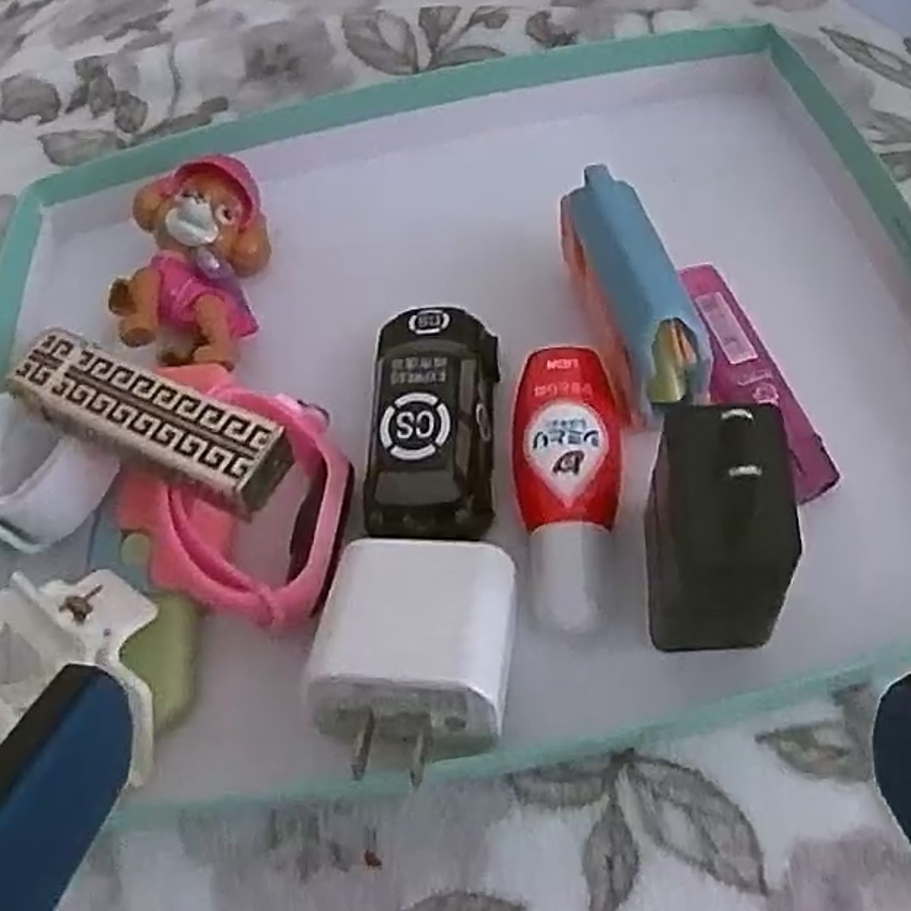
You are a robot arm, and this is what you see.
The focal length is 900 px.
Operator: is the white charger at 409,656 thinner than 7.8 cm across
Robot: Yes
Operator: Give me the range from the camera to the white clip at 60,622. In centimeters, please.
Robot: Approximately 18.3 cm.
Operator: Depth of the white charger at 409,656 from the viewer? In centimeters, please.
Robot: 18.0 cm or so.
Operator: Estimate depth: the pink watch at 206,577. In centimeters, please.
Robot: I'd estimate 20.1 cm.
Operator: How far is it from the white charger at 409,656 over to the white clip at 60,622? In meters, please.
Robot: I'd say 0.081 m.
